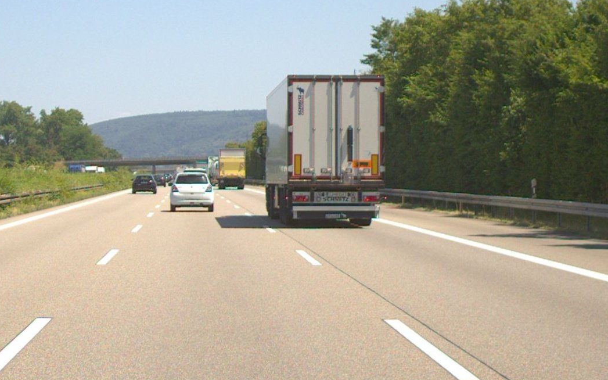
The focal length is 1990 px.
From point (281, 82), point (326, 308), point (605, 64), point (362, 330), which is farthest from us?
point (605, 64)

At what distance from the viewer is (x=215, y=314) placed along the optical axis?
20866 millimetres

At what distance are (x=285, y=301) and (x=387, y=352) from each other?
6333 millimetres

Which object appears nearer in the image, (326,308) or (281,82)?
(326,308)

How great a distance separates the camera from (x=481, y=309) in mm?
21549

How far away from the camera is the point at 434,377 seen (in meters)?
14.7

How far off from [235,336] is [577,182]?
152 ft

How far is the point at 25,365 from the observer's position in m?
15.4

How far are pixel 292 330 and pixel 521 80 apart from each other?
199 feet

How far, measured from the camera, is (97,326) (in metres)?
19.1

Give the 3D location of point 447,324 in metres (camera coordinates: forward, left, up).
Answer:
(19.64, -1.41, -1.31)

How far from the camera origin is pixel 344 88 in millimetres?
52059

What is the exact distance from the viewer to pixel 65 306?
71.8ft

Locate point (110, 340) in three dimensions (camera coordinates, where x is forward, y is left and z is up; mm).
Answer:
(17619, 1715, -1328)

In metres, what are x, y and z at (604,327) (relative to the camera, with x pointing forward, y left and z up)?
(19.39, -2.89, -1.32)

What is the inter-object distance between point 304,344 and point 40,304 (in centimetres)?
553

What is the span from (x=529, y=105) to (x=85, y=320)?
192 ft

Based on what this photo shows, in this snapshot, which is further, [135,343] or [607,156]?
[607,156]

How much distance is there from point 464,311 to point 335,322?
221 cm

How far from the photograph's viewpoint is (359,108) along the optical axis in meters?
52.0

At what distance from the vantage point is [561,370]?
50.3 ft

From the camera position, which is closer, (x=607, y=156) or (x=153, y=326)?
(x=153, y=326)

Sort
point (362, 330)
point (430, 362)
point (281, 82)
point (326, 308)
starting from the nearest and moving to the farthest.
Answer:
point (430, 362), point (362, 330), point (326, 308), point (281, 82)
